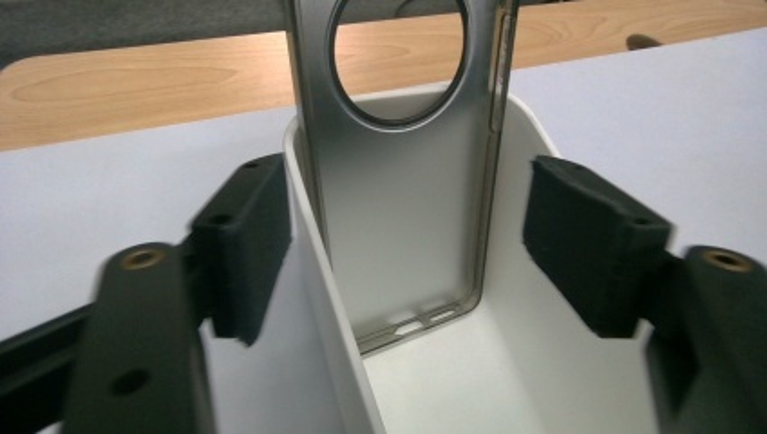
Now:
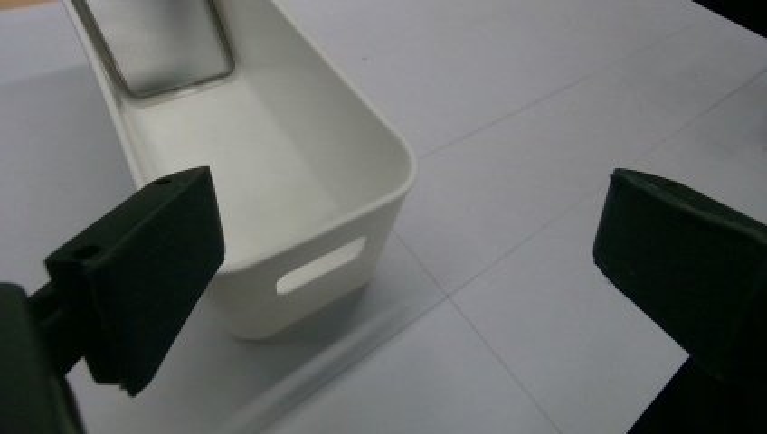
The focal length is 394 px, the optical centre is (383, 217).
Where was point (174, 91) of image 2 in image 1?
[391, 327]
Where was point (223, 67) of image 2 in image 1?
[462, 290]
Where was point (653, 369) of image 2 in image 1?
out of view
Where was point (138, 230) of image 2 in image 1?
on the gripper
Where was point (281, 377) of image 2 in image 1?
out of view
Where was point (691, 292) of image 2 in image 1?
on the gripper
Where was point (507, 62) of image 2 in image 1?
out of view
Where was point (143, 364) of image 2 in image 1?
on the gripper
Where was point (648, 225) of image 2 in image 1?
on the gripper
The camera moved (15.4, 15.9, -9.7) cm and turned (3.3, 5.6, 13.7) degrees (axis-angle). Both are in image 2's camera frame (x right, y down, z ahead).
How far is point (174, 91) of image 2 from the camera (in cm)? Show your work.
Same point in image 1: (391, 327)
Lens distortion: small
Without the rotation = (391, 327) rotated by (-3.3, -5.6, -13.7) degrees = (382, 351)
Parallax in y = 351 - 91 = 260 px
Pixels from centre = 351 - 217 = 134 px
Depth = (focal length * move down - pixels from centre * move ahead) / parallax = (394 * 15.9 - 134 * (-9.7)) / 260 = (6264.6 - (-1299.8)) / 260 = 7564.4 / 260 = 29.1 cm
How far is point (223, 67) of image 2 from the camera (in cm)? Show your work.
Same point in image 1: (462, 290)
Lens distortion: small
Without the rotation = (462, 290) rotated by (-3.3, -5.6, -13.7) degrees = (441, 296)
Parallax in y = 296 - 67 = 229 px
Pixels from centre = 296 - 217 = 79 px
Depth = (focal length * move down - pixels from centre * move ahead) / parallax = (394 * 15.9 - 79 * (-9.7)) / 229 = (6264.6 - (-766.3)) / 229 = 7030.9 / 229 = 30.7 cm
